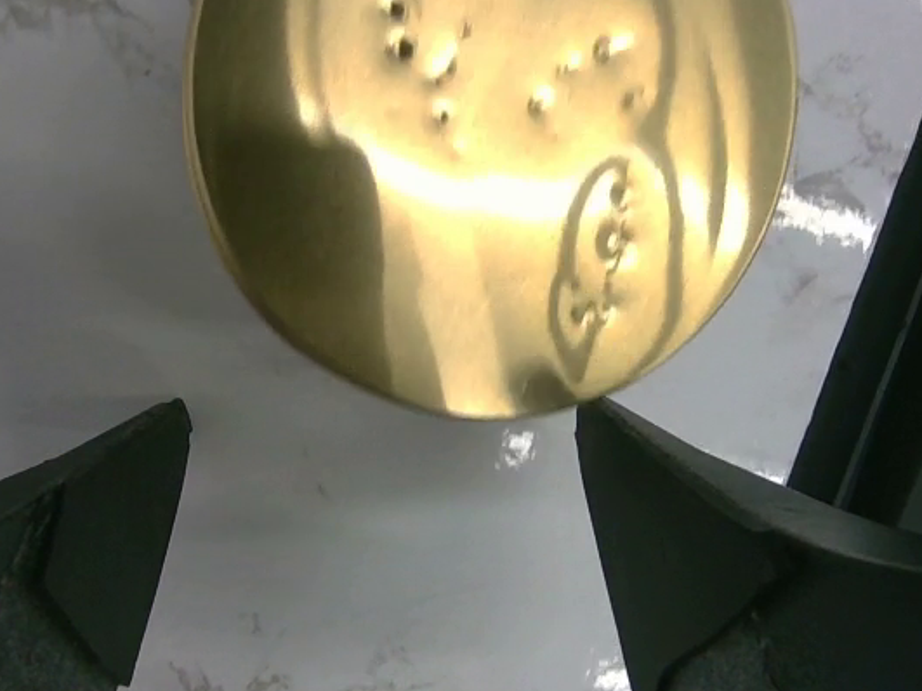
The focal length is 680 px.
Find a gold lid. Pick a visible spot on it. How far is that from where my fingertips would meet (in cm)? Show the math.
Where the fingertips would meet: pixel (378, 416), depth ≈ 14.9 cm
Gold lid: pixel (490, 155), depth ≈ 8.8 cm
Ahead = object depth − fingertip depth = 8.8 − 14.9 = -6.1 cm
Right of the fingertips ≈ 1.5 cm
Down from the fingertips ≈ -4.1 cm
Total distance = √(ahead² + right² + down²) = √((-6.1)² + 1.5² + (-4.1)²) = 7.5 cm
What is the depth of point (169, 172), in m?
0.144
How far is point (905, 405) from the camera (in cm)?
18.8
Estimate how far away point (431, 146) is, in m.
0.087
